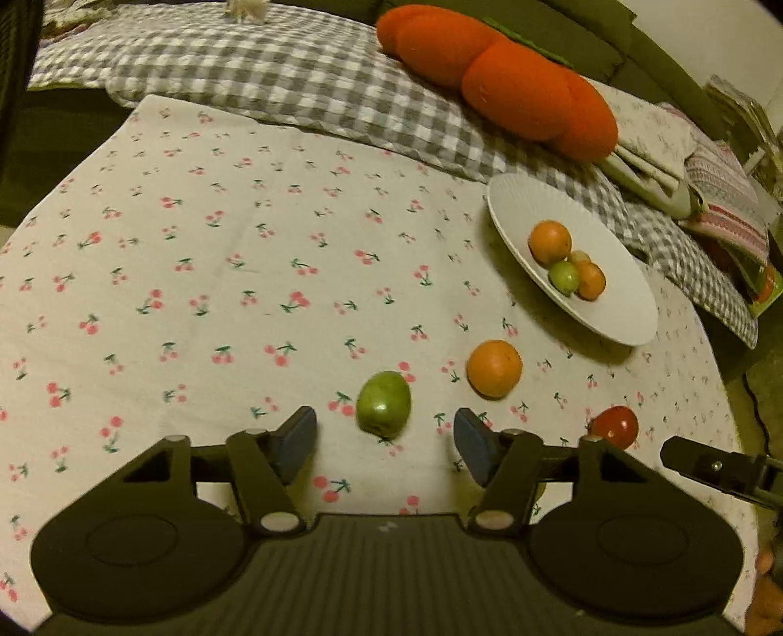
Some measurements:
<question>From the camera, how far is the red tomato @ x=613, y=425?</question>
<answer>About 21.1 cm.</answer>
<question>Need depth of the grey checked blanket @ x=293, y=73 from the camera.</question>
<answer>30.1 cm.</answer>
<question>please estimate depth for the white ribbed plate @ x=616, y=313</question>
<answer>Approximately 30.3 cm.</answer>
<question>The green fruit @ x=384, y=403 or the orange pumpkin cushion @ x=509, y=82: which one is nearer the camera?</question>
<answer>The green fruit is nearer the lens.</answer>
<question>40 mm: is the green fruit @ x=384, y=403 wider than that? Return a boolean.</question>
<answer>False</answer>
